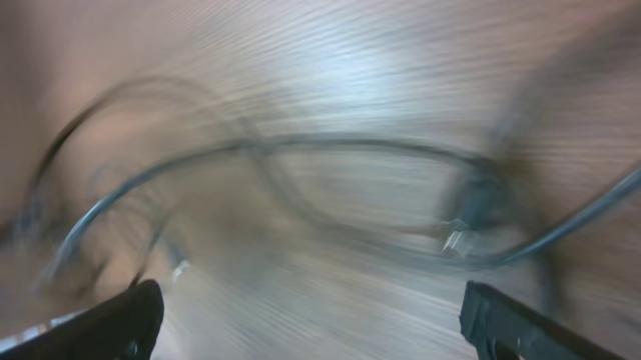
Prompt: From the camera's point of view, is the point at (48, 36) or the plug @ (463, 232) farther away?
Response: the point at (48, 36)

